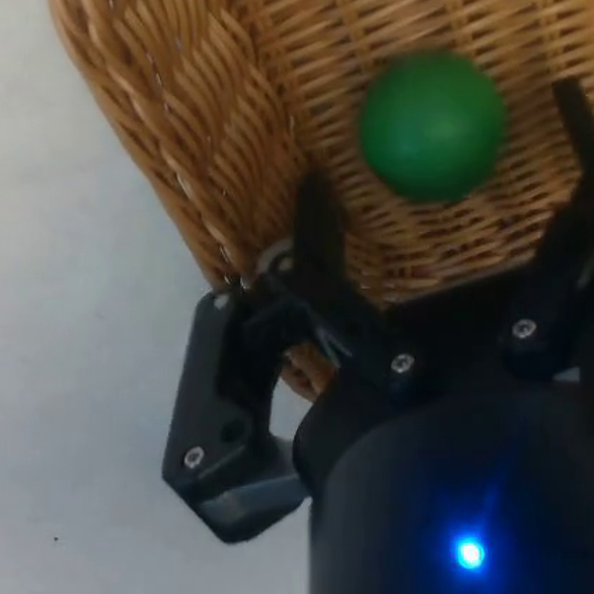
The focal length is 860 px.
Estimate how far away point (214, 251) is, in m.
0.23
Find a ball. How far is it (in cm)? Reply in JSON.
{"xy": [432, 125], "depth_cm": 23.1}
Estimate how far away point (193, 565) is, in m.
0.45
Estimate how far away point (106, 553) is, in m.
0.44
